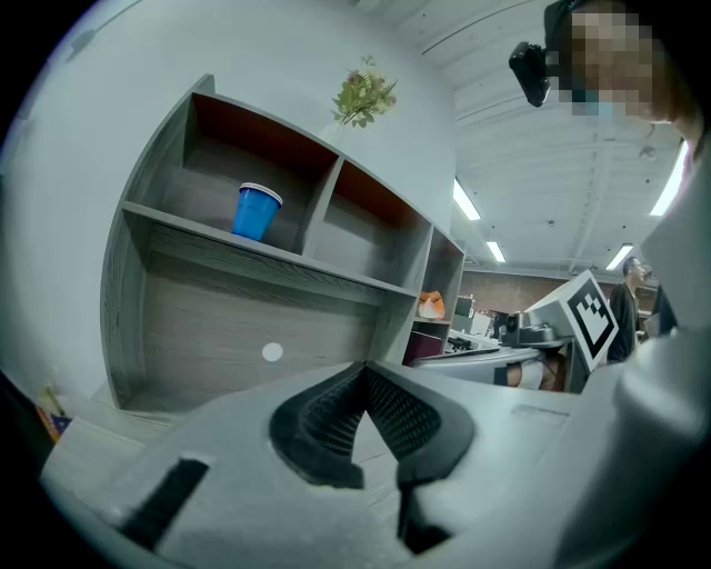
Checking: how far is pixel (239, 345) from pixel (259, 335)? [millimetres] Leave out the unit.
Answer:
51
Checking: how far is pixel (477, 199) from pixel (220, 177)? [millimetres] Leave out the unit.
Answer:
3131
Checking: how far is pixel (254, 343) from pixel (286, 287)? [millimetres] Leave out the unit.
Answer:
150
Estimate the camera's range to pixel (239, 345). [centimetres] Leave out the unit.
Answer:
31.4
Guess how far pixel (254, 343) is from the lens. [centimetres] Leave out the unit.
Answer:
33.5
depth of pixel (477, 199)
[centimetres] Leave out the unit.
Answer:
218.7
